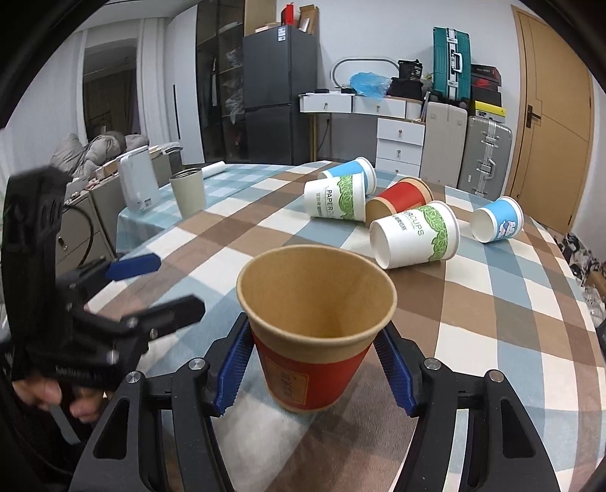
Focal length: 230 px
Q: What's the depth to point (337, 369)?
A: 90 millimeters
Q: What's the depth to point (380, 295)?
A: 109 millimeters
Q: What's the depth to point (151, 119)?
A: 2096 millimeters
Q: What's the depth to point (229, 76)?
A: 1727 millimeters
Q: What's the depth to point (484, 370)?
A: 138 millimeters
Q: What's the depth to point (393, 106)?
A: 1320 millimeters
